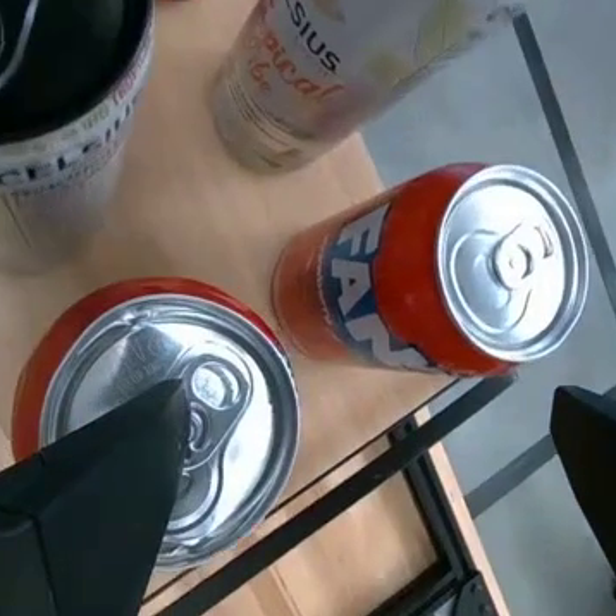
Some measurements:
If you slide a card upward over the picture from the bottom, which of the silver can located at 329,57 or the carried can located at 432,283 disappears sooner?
the carried can
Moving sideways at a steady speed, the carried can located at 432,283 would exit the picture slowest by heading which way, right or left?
left
